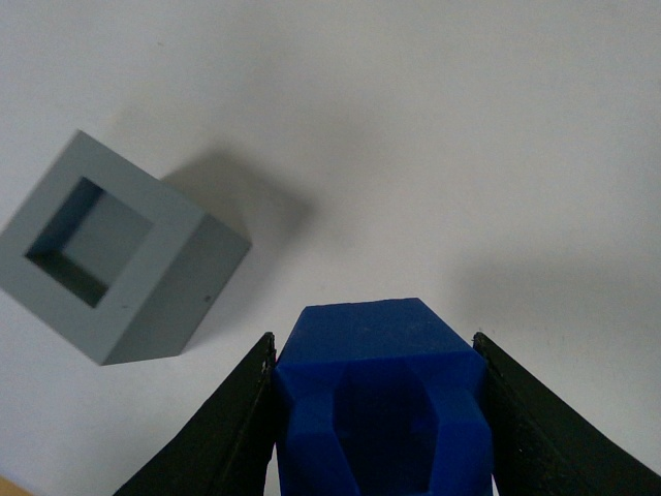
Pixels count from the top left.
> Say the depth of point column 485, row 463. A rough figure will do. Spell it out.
Seven centimetres.
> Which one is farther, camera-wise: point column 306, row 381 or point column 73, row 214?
Point column 73, row 214.
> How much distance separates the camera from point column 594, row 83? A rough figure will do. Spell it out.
Twenty-seven centimetres.
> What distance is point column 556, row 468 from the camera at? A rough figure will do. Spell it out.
Seven centimetres.
